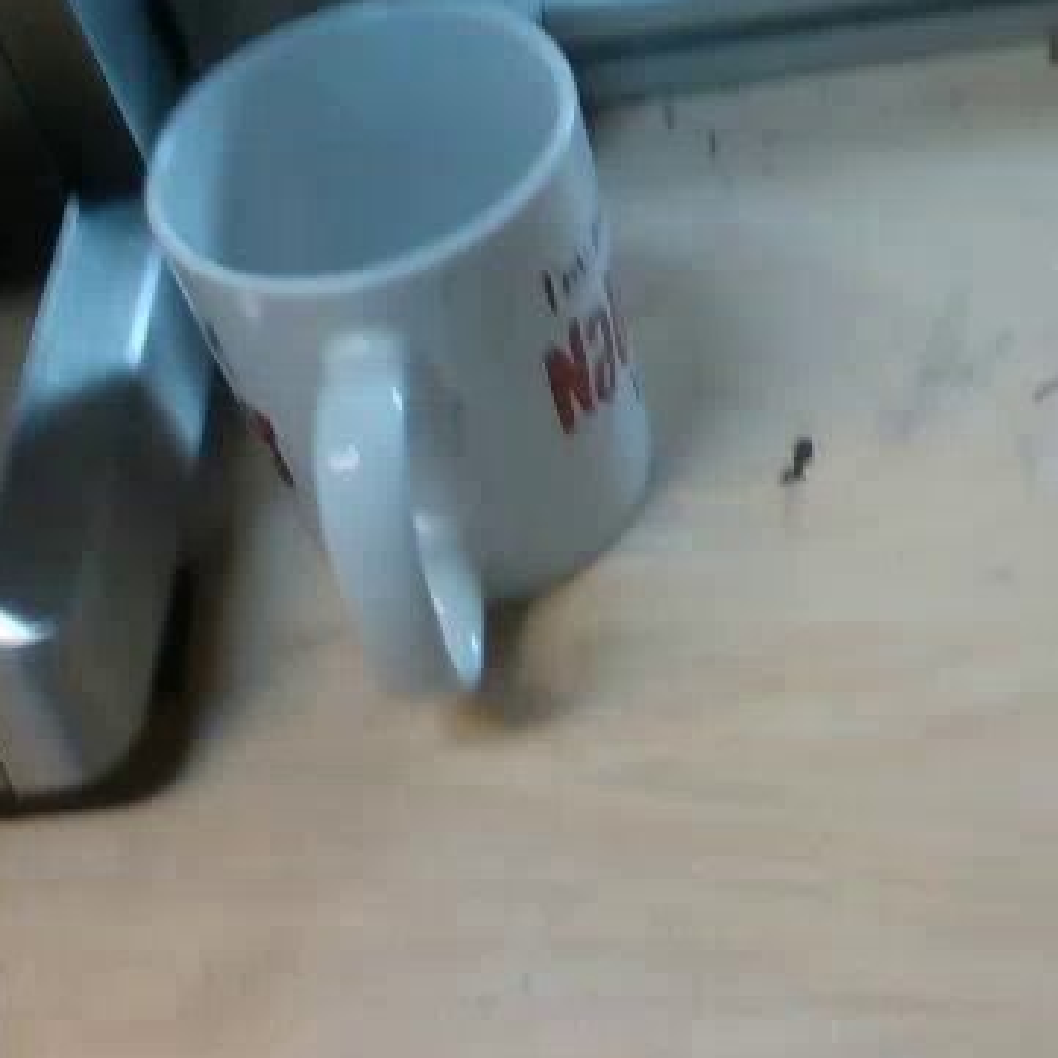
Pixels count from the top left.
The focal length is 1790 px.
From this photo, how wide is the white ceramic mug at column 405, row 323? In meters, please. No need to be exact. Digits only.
0.08

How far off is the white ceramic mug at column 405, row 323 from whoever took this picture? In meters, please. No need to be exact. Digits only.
0.31

